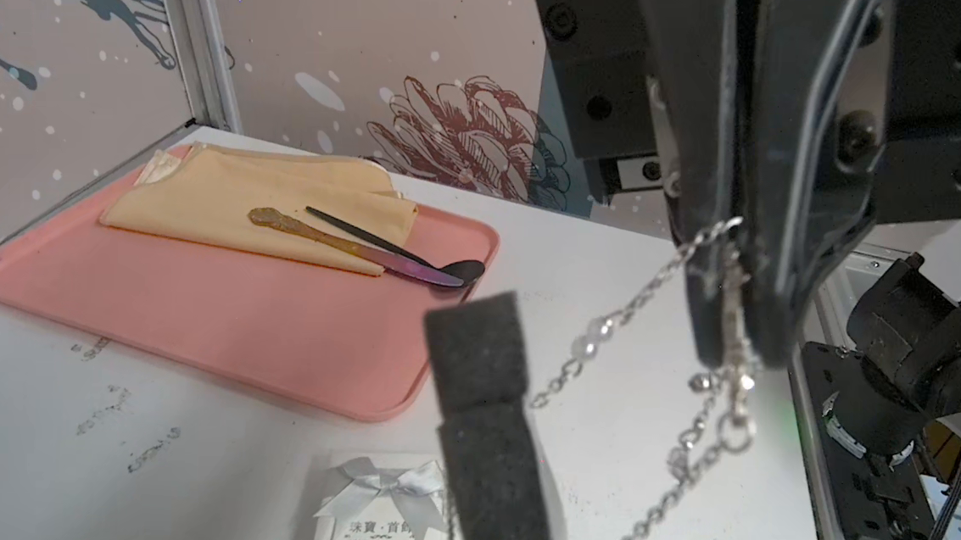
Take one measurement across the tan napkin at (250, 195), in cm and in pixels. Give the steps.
True span ≈ 28.0 cm
Edge pixels: (141, 175), (411, 226)
Span in pixels = √((411 − 141)² + (226 − 175)²) = 275 px
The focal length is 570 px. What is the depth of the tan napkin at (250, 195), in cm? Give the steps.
Distance = focal length × true span ÷ span in pixels = 570 × 28.0 ÷ 275 = 58.0 cm
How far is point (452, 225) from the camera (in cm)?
61.7
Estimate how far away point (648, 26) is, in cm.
10.4
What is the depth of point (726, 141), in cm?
8.7
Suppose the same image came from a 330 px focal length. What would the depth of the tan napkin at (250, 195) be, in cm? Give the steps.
Distance = focal length × true span ÷ span in pixels = 330 × 28.0 ÷ 275 = 33.6 cm
